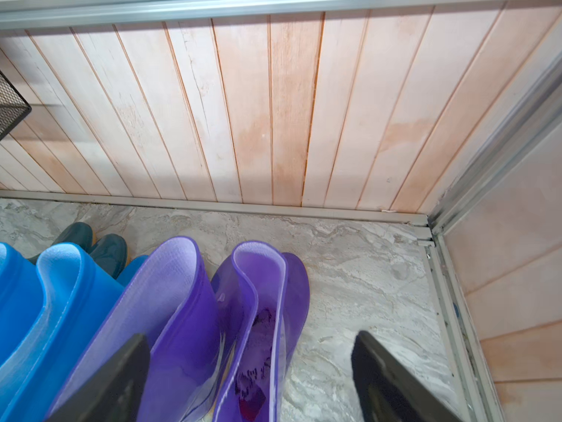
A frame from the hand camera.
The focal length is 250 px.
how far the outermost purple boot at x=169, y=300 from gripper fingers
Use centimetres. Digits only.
15.3
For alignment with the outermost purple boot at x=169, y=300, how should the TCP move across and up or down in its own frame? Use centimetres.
7.7 left / 8.4 down
